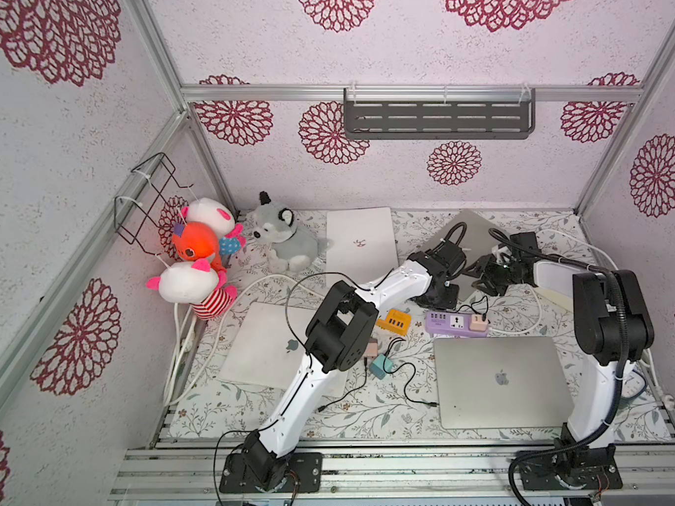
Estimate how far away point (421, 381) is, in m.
0.878
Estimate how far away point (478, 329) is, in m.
0.924
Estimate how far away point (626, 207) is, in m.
1.062
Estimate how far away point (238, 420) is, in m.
0.824
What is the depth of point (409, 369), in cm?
89.5
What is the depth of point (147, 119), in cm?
84.8
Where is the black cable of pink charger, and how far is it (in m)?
(365, 361), 0.901 m
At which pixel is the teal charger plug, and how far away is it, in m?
(382, 366), 0.866 m
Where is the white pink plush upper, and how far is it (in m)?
(211, 213), 0.956 m
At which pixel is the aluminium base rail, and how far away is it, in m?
(142, 472), 0.770 m
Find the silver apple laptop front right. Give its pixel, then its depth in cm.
(484, 382), 86.5 cm
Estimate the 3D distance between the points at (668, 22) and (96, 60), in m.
1.207
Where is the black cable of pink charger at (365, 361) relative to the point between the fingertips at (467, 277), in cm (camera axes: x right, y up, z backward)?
-27.6, -19.5, 13.1
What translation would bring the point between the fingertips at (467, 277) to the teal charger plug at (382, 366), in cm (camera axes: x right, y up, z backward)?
-23.6, -19.4, 16.6
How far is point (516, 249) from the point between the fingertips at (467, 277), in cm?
19.1
